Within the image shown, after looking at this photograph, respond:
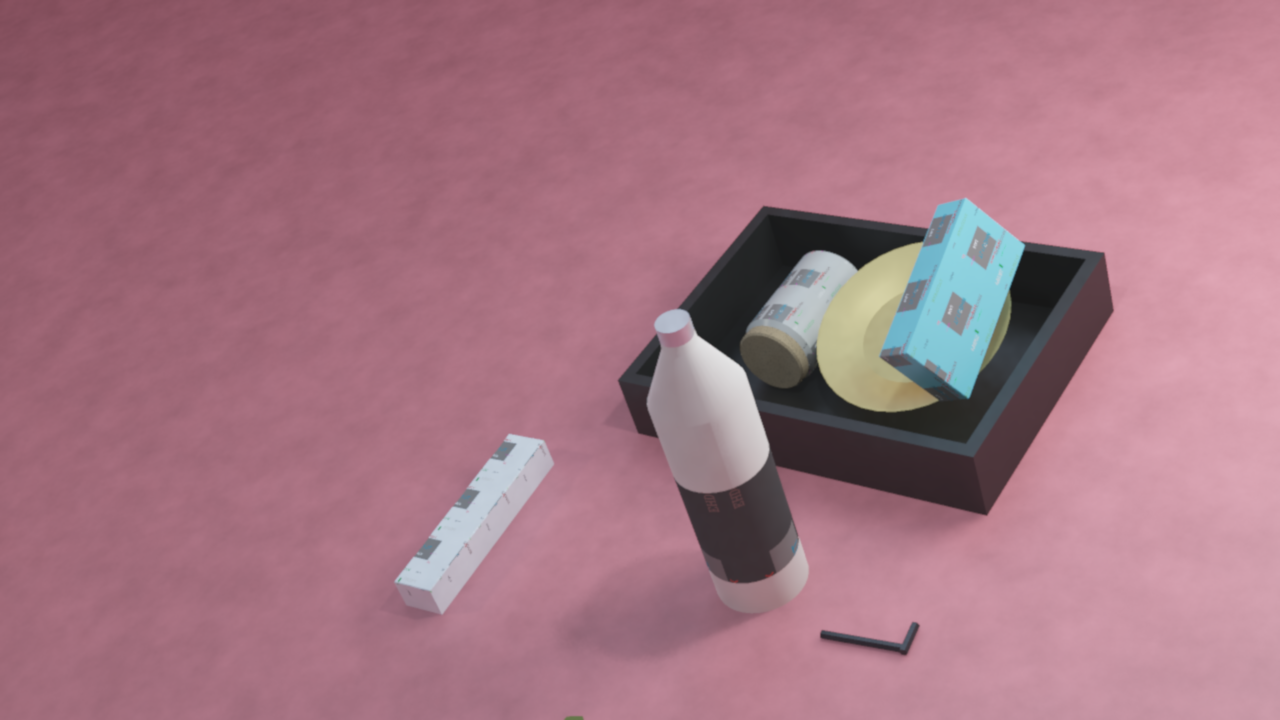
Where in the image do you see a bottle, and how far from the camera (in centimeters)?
(724, 470), 152.6 centimeters

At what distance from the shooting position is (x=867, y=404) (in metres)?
1.75

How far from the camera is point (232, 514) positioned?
1.97m

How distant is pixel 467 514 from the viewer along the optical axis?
180.0 centimetres

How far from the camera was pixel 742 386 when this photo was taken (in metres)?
1.51

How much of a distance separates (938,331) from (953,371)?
0.04 meters

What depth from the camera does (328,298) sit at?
2251 mm

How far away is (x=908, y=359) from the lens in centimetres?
165.1

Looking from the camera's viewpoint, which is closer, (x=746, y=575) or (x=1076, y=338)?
(x=746, y=575)

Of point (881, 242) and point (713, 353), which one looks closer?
point (713, 353)

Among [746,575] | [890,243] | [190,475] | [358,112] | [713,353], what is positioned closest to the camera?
[713,353]

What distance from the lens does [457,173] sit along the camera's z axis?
2.40 meters

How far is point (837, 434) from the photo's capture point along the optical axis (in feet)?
5.54

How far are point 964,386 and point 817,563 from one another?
214 mm

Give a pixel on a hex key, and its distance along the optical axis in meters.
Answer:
[874,642], 1.559 meters

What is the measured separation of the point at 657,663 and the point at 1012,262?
20.14 inches

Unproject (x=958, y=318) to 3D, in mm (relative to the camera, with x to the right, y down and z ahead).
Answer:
(297, -39, 1680)

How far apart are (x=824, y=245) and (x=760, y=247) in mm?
71

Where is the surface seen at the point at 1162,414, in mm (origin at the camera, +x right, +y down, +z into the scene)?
(488, 51, 1681)
